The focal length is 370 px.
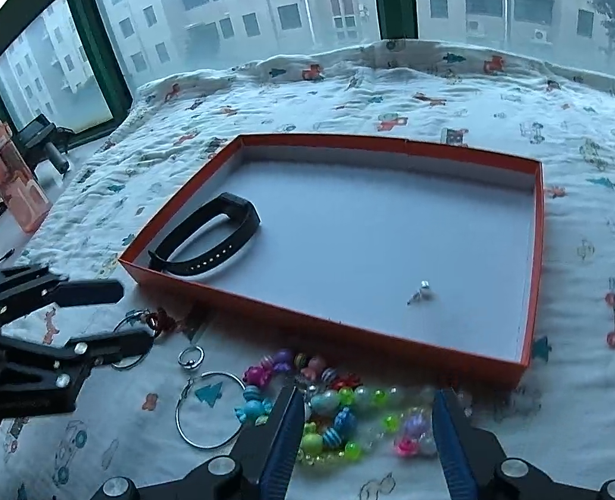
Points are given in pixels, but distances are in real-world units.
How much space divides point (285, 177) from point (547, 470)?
1.038 ft

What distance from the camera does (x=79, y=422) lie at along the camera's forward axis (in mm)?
208

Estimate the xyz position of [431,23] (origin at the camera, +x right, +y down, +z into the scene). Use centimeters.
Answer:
(17.1, -35.7, 46.3)

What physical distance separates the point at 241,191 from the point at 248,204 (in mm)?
69

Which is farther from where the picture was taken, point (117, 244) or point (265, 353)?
point (117, 244)

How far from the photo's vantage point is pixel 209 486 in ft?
0.214

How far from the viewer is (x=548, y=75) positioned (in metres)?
0.414

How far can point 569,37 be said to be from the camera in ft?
1.264

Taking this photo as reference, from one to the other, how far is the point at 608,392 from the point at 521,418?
0.057 m

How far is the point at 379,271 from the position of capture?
237 millimetres

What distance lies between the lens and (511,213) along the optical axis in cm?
24.7

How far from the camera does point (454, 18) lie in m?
0.446

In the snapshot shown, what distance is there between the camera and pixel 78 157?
0.750 m

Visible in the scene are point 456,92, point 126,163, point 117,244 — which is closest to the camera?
point 117,244

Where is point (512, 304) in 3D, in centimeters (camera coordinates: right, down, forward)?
(12.2, 3.0, 19.3)

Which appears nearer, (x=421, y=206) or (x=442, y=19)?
(x=421, y=206)

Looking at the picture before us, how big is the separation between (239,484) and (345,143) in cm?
30.9

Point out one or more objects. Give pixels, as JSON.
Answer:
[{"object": "bead bracelets", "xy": [341, 419]}]
